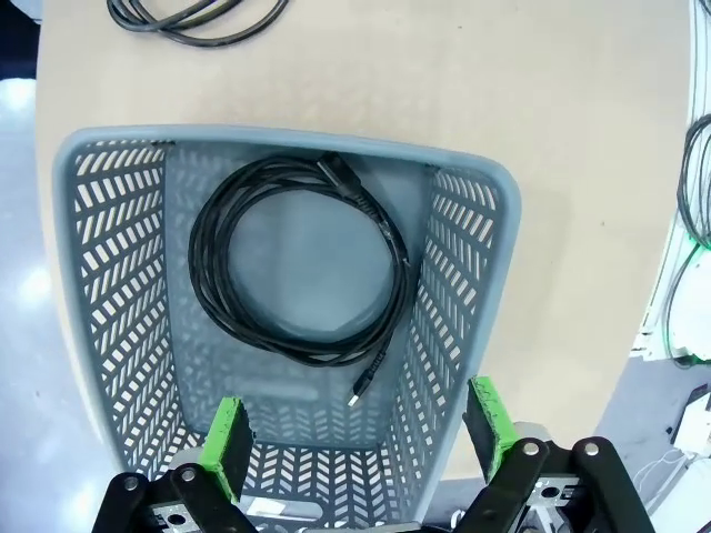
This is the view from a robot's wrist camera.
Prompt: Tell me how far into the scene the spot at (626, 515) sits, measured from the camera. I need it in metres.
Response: In this image, the depth of the spot at (626, 515) is roughly 0.060 metres.

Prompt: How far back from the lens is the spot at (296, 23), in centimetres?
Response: From the lens, the spot at (296, 23) is about 24.3 centimetres away.

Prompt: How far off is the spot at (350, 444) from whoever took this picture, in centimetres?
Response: The distance from the camera to the spot at (350, 444) is 37.8 centimetres.

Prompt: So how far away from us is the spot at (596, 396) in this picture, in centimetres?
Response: The depth of the spot at (596, 396) is 38.8 centimetres.

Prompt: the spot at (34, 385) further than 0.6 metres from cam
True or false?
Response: true

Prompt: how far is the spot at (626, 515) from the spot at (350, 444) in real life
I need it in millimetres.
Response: The distance separating the spot at (350, 444) and the spot at (626, 515) is roughly 345 millimetres.

